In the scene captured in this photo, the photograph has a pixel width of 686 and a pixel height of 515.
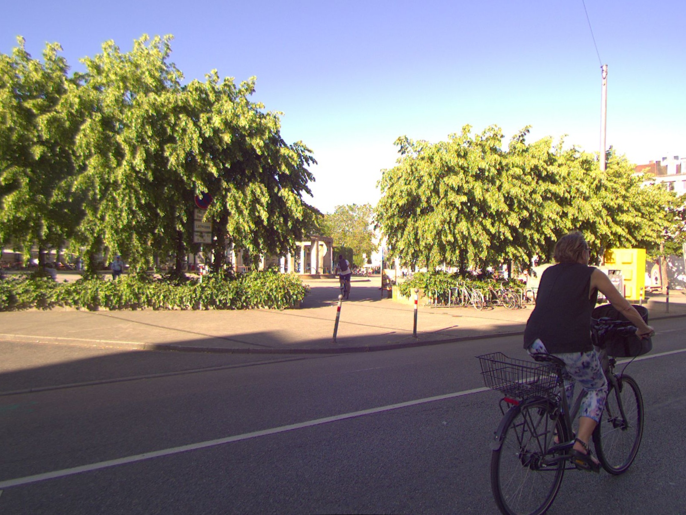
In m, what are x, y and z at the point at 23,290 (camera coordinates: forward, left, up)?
(12.45, 9.16, -0.91)

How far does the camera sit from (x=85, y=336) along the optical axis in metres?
8.56

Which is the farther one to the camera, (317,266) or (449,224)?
(317,266)

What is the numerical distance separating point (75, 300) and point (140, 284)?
5.82 feet

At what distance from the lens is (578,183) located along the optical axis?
57.8 feet

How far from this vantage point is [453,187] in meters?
15.9

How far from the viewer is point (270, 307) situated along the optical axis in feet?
45.2

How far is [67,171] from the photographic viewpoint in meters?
12.6

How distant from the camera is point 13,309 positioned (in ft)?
40.1

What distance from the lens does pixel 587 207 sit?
57.6ft

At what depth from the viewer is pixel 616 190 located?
19.9 m

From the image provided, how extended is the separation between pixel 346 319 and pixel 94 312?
6.92 m

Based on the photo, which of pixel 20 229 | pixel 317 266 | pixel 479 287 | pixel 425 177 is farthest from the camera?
pixel 317 266

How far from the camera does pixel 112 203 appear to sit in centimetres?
1204

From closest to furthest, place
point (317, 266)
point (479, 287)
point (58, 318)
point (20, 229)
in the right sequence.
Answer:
point (58, 318)
point (20, 229)
point (479, 287)
point (317, 266)

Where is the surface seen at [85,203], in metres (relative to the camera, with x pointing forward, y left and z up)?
(12.39, 7.35, 1.49)

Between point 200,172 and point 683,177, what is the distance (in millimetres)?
79826

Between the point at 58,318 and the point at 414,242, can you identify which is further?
the point at 414,242

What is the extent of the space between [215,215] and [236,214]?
1.47 meters

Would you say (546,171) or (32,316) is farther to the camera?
(546,171)

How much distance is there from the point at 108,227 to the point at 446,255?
11122mm

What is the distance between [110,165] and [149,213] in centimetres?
175

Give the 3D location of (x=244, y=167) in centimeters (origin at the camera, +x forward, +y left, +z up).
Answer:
(1347, 310, 273)
